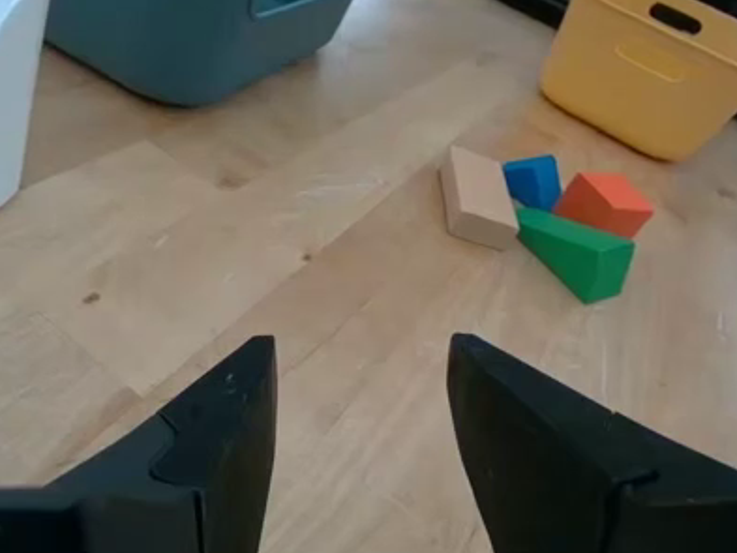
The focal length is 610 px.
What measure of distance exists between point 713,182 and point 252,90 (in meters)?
0.34

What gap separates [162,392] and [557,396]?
0.12m

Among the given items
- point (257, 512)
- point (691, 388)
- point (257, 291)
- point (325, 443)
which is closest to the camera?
point (257, 512)

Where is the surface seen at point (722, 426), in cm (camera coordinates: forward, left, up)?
(25.3, -13.7, -5.8)

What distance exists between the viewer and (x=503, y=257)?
0.29 m

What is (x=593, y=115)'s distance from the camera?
450mm

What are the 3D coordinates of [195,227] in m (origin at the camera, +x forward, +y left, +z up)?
(0.222, 0.065, 0.018)

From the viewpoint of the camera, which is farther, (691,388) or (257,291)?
(691,388)

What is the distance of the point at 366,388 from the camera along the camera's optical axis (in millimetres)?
197

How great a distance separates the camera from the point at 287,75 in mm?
344

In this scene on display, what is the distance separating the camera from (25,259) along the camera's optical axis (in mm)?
182

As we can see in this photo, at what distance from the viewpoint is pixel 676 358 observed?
27.7 centimetres

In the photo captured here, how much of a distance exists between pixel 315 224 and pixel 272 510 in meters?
0.13

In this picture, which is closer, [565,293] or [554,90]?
[565,293]

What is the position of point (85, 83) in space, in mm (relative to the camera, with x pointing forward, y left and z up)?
(265, 131, 89)

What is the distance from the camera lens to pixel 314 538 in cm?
15.4

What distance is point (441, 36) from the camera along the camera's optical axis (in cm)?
49.6

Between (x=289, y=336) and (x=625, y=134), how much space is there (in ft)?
1.12

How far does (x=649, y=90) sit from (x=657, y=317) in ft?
0.65

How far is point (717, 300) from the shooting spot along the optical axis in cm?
33.1

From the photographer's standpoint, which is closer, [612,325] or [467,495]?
[467,495]

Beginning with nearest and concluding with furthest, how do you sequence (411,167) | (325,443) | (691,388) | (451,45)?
(325,443) → (691,388) → (411,167) → (451,45)

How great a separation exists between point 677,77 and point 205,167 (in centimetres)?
32.3
